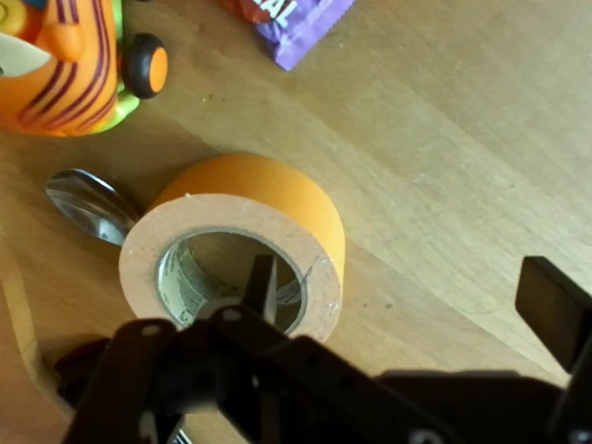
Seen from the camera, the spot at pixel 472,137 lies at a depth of 230 millimetres.
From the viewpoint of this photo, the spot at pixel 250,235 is 220 millimetres away.
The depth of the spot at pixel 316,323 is 243 millimetres.
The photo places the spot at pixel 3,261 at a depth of 295 millimetres.
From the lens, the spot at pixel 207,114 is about 242 millimetres away.
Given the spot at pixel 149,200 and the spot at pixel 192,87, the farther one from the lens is the spot at pixel 149,200.
